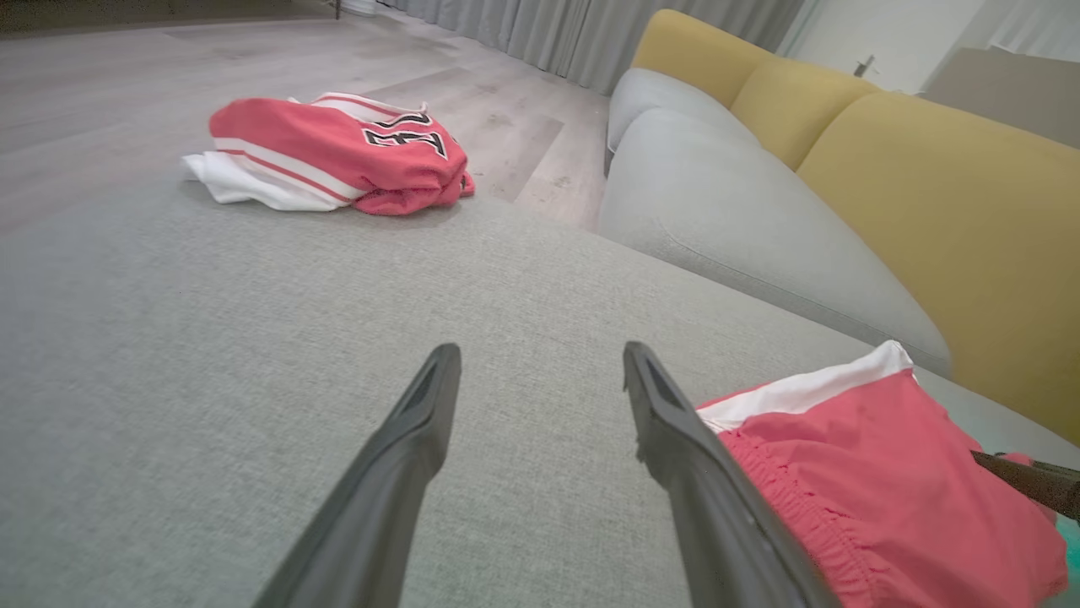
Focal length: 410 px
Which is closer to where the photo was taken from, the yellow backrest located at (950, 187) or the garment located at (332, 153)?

The garment

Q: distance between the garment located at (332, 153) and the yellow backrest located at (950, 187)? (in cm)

115.4cm

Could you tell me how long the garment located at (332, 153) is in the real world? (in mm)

188mm

